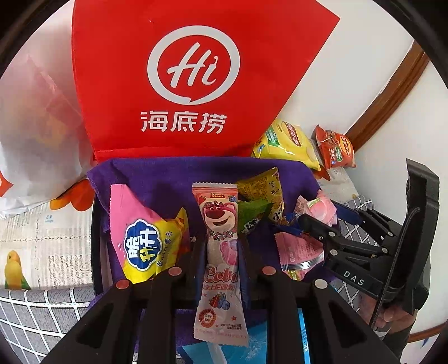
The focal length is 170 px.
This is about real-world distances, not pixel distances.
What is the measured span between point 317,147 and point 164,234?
0.48 m

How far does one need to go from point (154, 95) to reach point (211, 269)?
15.6 centimetres

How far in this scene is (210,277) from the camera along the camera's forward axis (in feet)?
0.34

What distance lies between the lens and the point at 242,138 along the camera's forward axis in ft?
0.70

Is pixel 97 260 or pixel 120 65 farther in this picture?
pixel 97 260

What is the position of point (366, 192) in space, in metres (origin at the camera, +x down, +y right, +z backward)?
(-0.008, 0.517, -0.445)

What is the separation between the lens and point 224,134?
202mm

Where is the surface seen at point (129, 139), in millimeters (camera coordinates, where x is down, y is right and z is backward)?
(-63, -105, -169)

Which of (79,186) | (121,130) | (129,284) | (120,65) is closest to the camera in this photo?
(129,284)

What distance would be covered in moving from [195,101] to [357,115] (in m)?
0.55

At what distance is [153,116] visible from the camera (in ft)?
0.51

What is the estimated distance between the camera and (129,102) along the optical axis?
13.0 centimetres

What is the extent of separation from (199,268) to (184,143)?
0.520 feet

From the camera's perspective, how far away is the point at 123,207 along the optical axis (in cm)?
12.6

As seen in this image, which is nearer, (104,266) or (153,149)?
(104,266)

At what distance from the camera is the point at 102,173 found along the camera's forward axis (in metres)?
0.17

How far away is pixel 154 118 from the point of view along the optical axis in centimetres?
15.7
